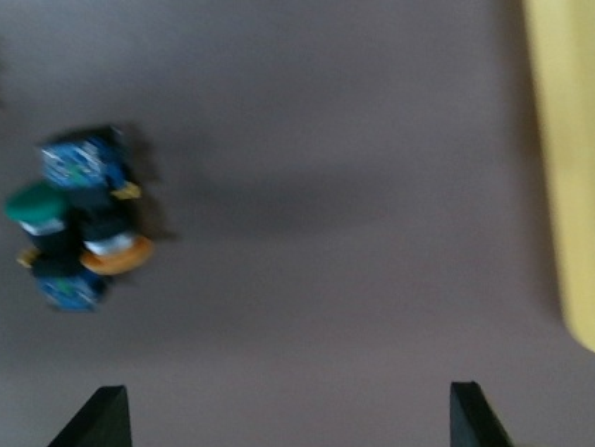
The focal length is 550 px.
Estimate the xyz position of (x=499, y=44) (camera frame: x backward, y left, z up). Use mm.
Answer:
(-241, -93, 82)

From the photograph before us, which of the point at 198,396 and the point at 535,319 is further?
the point at 198,396

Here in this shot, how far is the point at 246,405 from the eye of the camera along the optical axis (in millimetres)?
406

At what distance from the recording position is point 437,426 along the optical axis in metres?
0.376

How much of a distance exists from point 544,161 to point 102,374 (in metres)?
0.343

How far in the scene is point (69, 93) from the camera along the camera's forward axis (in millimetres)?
304

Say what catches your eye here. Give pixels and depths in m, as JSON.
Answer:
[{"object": "orange-capped button", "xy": [113, 261], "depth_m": 0.319}]

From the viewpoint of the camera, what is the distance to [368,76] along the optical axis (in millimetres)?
263

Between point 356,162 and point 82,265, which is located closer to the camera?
point 356,162

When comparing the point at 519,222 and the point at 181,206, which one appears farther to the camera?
the point at 181,206

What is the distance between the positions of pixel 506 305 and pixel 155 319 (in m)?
0.228

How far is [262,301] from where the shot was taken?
0.352 meters

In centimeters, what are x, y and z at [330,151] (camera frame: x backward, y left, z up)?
(-28.9, -1.8, 3.9)

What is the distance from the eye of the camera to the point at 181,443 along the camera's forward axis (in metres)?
0.446

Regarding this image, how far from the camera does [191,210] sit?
328 mm

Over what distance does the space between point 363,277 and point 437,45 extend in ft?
0.463

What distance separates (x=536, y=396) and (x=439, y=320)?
3.35 inches

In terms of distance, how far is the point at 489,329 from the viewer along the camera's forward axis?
325 mm
